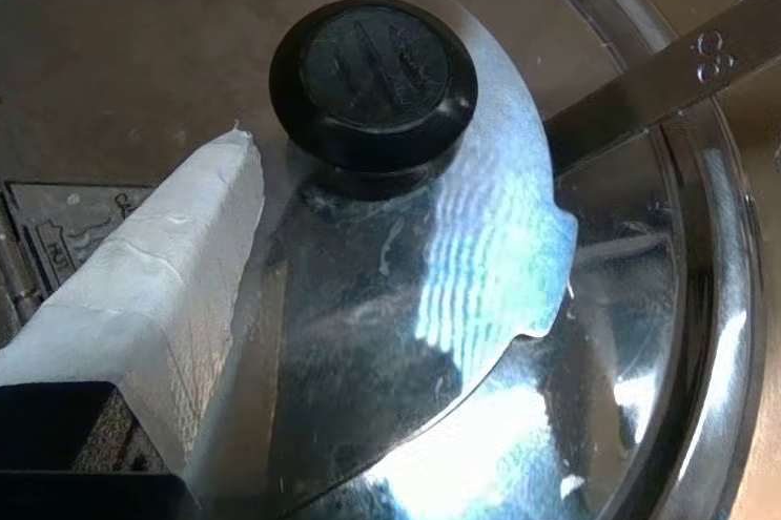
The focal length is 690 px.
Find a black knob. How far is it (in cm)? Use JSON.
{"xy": [370, 67], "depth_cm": 15.3}
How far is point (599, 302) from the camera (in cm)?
16.1
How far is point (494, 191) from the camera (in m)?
0.165
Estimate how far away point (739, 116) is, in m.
0.191
